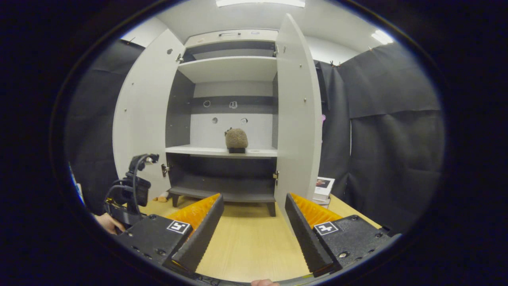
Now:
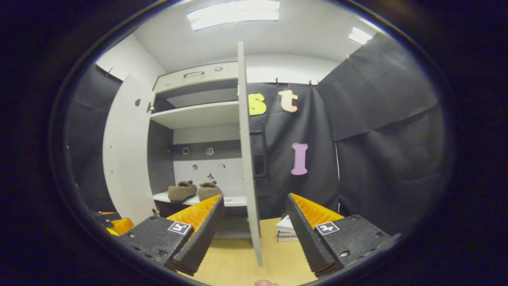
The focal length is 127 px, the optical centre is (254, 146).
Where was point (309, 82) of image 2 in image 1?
[331, 62]
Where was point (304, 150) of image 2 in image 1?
[321, 120]
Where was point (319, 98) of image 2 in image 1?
[339, 77]
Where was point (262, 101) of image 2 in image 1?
hidden
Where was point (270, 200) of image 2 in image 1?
hidden
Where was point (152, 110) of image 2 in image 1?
[181, 61]
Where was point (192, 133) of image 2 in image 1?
[216, 88]
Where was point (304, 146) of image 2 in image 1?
[323, 117]
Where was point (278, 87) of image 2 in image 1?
hidden
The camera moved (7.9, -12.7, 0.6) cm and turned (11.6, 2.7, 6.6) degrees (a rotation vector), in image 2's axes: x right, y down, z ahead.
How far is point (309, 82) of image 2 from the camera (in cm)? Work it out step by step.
In image 1: (331, 62)
Lens distortion: too large to triangulate
Depth ≈ 102.3 cm
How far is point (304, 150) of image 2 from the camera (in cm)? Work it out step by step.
In image 1: (321, 120)
Lens distortion: too large to triangulate
Depth ≈ 91.0 cm
